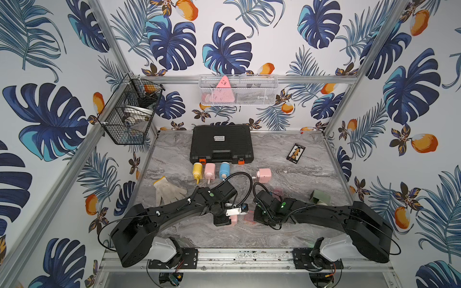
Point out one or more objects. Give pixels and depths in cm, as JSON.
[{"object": "black plastic tool case", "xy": [213, 142], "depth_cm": 108.8}]
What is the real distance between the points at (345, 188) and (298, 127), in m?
0.490
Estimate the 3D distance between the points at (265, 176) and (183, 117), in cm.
66.8
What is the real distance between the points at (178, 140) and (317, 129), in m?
0.979
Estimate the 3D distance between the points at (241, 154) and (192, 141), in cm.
32.1
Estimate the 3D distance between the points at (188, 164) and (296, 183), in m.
0.630
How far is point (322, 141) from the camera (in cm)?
121.7
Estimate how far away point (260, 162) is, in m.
1.088
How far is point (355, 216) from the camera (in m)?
0.486
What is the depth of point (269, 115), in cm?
118.1
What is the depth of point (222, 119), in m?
1.202
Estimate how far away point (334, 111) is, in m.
1.135
